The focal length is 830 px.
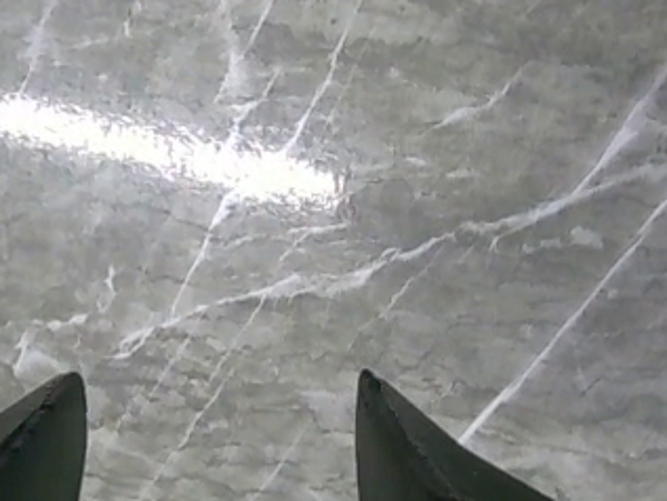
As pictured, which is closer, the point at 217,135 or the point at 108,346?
the point at 217,135

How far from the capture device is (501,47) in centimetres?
22.6

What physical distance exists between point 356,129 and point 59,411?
14.2 cm

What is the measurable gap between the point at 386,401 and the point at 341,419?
0.523ft

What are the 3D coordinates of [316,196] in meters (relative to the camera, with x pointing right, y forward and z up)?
(-0.006, 0.254, 0.016)

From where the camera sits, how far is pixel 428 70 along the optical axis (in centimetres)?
23.3

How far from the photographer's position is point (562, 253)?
0.24m

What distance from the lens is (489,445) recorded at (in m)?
0.27

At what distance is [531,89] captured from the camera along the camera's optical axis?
22.9 centimetres

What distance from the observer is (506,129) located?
234mm

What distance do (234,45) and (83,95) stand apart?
2.14 inches

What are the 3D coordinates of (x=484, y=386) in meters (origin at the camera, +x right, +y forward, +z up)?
(0.047, 0.266, -0.043)

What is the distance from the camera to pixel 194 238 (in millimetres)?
270

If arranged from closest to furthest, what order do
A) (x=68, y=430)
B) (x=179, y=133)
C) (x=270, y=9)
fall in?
(x=68, y=430)
(x=270, y=9)
(x=179, y=133)

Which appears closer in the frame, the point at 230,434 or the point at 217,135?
the point at 217,135

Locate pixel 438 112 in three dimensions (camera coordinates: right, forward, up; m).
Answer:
(0.029, 0.236, 0.038)

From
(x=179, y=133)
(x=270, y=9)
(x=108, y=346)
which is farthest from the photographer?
(x=108, y=346)

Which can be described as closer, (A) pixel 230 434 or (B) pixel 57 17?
(B) pixel 57 17

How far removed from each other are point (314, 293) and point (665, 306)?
10.2cm

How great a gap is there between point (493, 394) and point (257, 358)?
3.08 inches

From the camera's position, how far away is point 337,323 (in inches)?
10.61

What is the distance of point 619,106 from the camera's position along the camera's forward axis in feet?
0.74

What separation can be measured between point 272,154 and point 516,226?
74 millimetres
